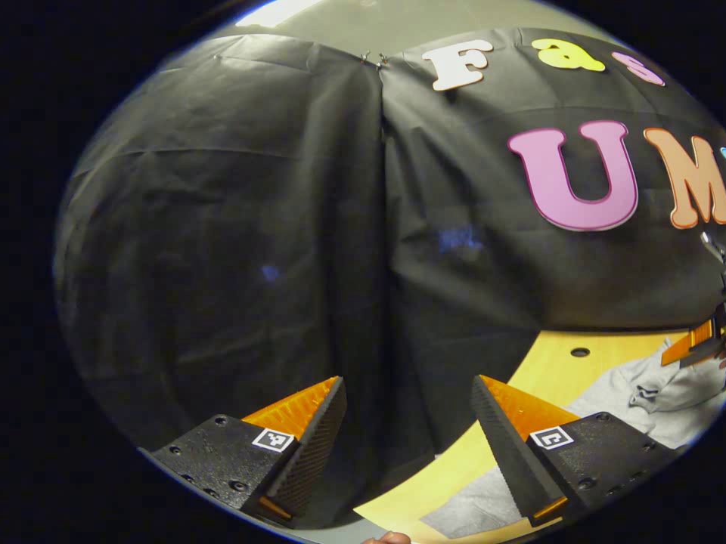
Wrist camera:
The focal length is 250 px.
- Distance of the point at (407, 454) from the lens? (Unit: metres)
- Approximately 0.617 m.
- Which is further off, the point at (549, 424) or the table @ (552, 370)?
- My answer is the table @ (552, 370).
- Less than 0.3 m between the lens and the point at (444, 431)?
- no
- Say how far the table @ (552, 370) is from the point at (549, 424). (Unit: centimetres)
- Somewhere around 49.9 cm.
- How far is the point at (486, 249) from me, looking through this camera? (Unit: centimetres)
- It's 60.6 cm away.
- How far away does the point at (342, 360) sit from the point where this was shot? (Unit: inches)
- 19.6 in, roughly.
